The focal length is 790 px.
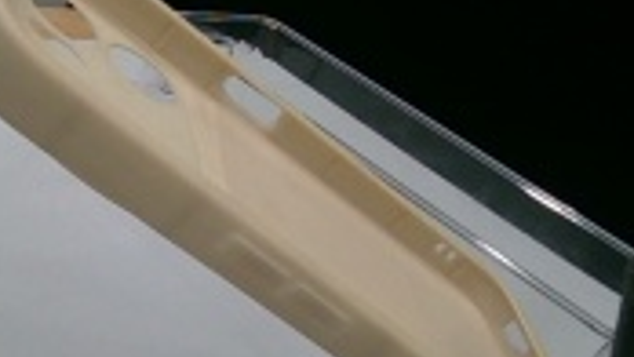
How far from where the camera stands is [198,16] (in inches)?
16.48

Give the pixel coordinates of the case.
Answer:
(267, 198)

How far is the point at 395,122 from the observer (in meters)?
0.43

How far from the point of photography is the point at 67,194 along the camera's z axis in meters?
0.35

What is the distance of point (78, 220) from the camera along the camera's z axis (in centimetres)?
33.7

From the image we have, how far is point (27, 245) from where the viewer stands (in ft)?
1.00

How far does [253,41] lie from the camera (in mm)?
460

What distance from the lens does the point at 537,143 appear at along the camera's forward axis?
45.73 inches
